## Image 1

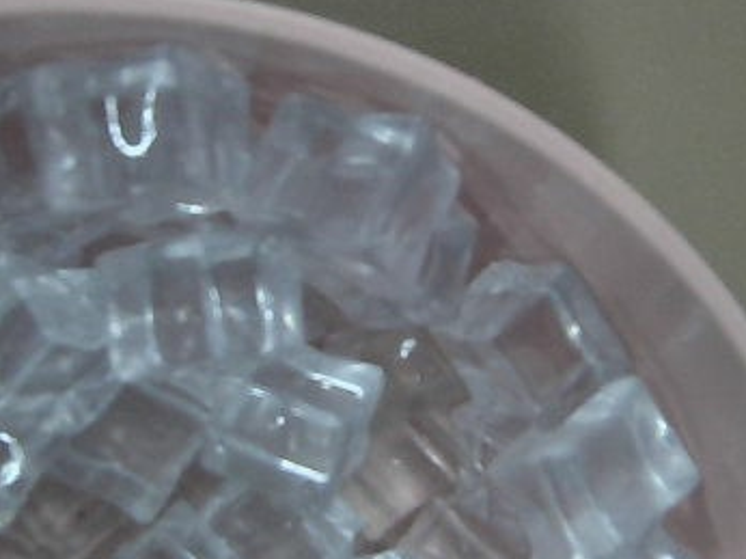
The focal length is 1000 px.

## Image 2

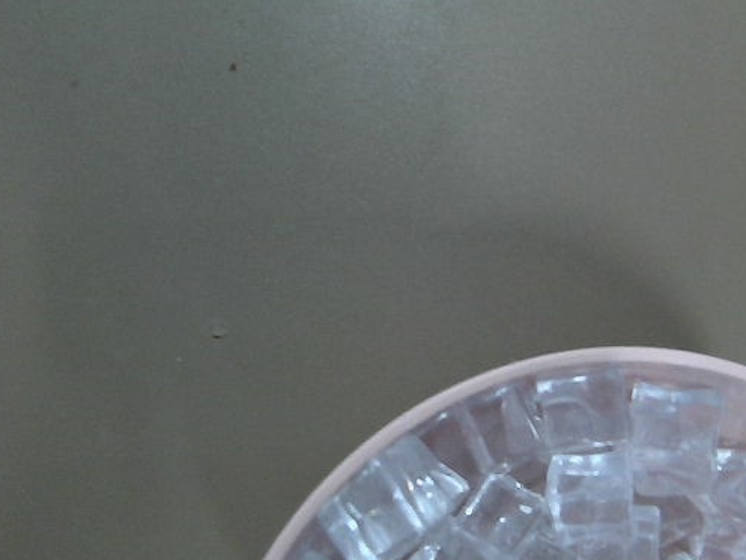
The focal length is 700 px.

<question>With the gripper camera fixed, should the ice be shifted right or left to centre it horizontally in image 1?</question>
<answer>left</answer>
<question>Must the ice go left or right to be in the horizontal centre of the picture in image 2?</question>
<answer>left</answer>
